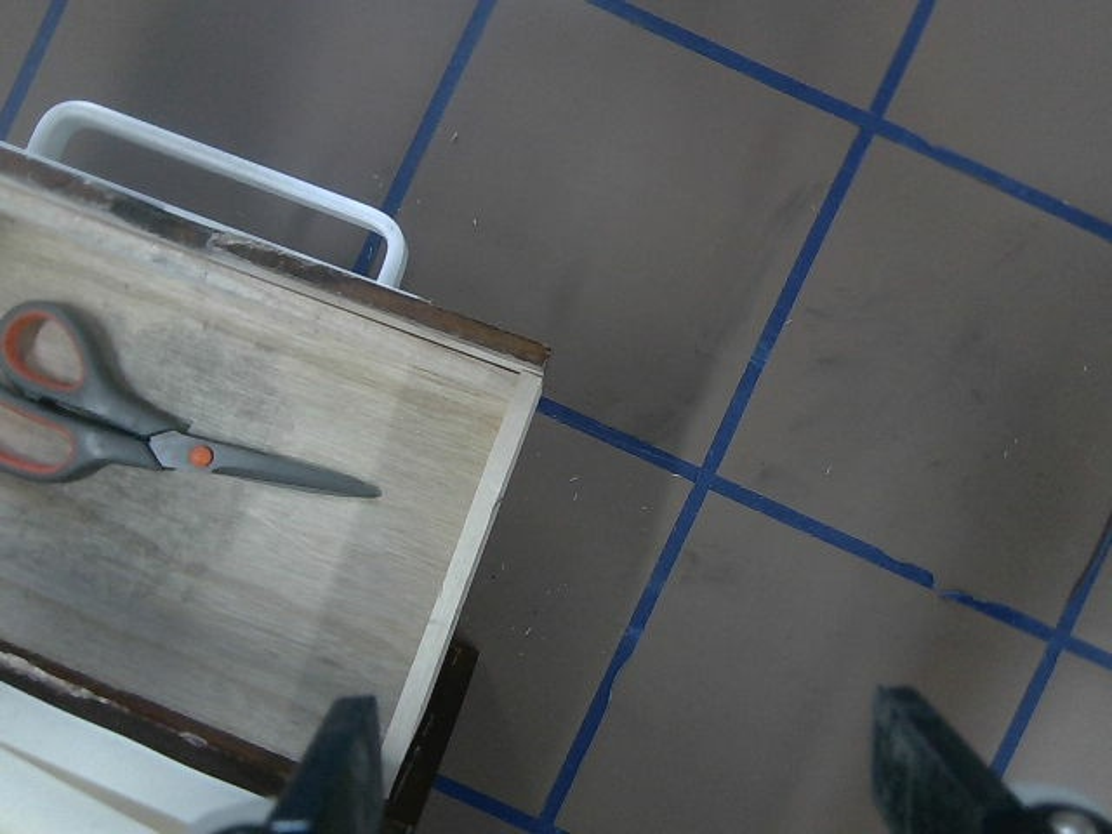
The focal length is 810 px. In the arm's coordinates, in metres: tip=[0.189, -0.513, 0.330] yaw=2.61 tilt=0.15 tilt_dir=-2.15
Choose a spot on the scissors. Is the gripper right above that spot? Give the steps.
Scissors: at (106, 424)
Where the gripper would land: (582, 538)
Offset right in the picture ≈ -0.219 m
Offset up in the picture ≈ 0.070 m
Picture right, in the arm's axes = (cos(yaw), sin(yaw)) = (cos(2.61), sin(2.61)) = (-0.862, 0.507)
Picture up, in the arm's axes = (-sin(yaw), cos(yaw)) = (-0.507, -0.862)
Move = offset right × picture right + offset up × picture up = -0.219 × (-0.862, 0.507) + 0.070 × (-0.507, -0.862) = (0.153, -0.171) m
New position = tip + move = (0.189, -0.513) + (0.153, -0.171) = (0.342, -0.684) m
Length of the move = √(0.153² + (-0.171)²) = 0.229 m
Lined up (within 0.02 m)? 0.229 ≥ 0.02, so no
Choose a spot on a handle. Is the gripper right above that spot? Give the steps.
Handle: at (72, 117)
Where the gripper would land: (582, 538)
Offset right in the picture ≈ -0.219 m
Offset up in the picture ≈ 0.202 m
Picture right, in the arm's axes = (cos(yaw), sin(yaw)) = (cos(2.61), sin(2.61)) = (-0.862, 0.507)
Picture up, in the arm's axes = (-sin(yaw), cos(yaw)) = (-0.507, -0.862)
Move = offset right × picture right + offset up × picture up = -0.219 × (-0.862, 0.507) + 0.202 × (-0.507, -0.862) = (0.086, -0.285) m
New position = tip + move = (0.189, -0.513) + (0.086, -0.285) = (0.275, -0.798) m
Length of the move = √(0.086² + (-0.285)²) = 0.298 m
Lined up (within 0.02 m)? 0.298 ≥ 0.02, so no
